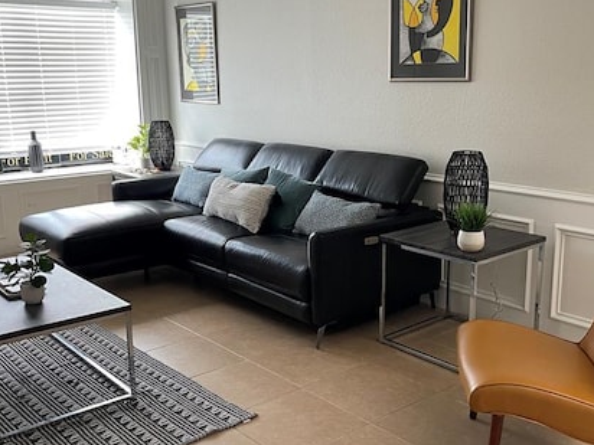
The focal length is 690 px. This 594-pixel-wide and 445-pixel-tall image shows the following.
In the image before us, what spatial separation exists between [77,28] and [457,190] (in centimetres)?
395

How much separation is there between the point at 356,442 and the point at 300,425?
258 millimetres

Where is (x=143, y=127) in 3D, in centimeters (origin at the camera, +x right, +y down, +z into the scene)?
(-131, -81, 596)

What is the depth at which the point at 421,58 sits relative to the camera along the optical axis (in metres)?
3.92

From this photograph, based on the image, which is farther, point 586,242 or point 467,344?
point 586,242

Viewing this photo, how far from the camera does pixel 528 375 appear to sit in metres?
2.27

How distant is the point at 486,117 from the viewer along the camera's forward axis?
3.67 meters

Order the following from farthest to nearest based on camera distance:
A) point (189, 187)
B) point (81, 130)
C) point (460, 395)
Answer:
point (81, 130), point (189, 187), point (460, 395)

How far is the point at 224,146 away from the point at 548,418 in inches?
141

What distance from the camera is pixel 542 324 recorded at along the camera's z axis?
3556 millimetres

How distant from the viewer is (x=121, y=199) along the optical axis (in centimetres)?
509

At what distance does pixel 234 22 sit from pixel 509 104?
2556mm

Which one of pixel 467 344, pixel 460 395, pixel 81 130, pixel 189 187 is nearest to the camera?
pixel 467 344

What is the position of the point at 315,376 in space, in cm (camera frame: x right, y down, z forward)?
(8, 72, 323)

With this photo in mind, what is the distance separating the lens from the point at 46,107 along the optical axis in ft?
19.5

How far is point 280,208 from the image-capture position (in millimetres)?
4204

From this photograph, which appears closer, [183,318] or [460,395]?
[460,395]

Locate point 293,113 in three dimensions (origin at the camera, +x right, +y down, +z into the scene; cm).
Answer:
(-2, -78, 492)

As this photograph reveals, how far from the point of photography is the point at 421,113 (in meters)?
4.01

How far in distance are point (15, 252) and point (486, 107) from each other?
3896 millimetres

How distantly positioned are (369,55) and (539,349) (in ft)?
7.64

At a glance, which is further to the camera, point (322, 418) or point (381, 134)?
point (381, 134)

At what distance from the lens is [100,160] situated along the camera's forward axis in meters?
6.33
